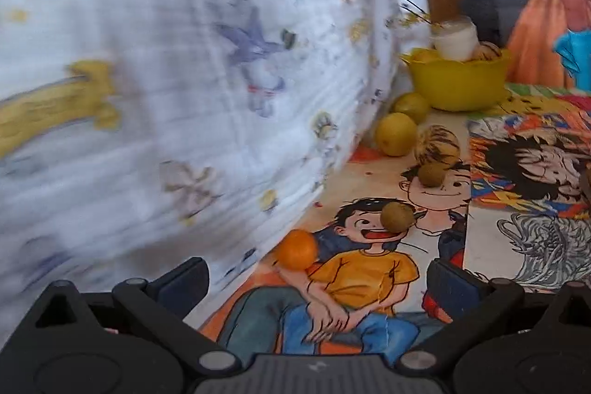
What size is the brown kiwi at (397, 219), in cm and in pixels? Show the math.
Real span ≈ 2.5 cm
Edges: (397, 202), (397, 232)
Apparent span = 232 − 202 = 30 px
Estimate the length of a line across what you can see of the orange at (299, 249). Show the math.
Real span ≈ 3.3 cm
Edges: (282, 267), (313, 236)
Apparent span = √((313 − 282)² + (267 − 236)²) = 44 px
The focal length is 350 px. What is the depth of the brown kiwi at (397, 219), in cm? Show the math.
Depth = focal length × real span ÷ apparent span = 350 × 2.5 ÷ 30 = 29.2 cm
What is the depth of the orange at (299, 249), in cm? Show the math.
Depth = focal length × real span ÷ apparent span = 350 × 3.3 ÷ 44 = 26.2 cm
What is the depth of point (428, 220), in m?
0.29
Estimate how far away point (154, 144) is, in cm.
13.3
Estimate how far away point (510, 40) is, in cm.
77.6
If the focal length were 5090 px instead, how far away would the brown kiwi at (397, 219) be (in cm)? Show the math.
Depth = focal length × real span ÷ apparent span = 5090 × 2.5 ÷ 30 = 424.2 cm
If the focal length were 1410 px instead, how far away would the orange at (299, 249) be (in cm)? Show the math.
Depth = focal length × real span ÷ apparent span = 1410 × 3.3 ÷ 44 = 105.8 cm
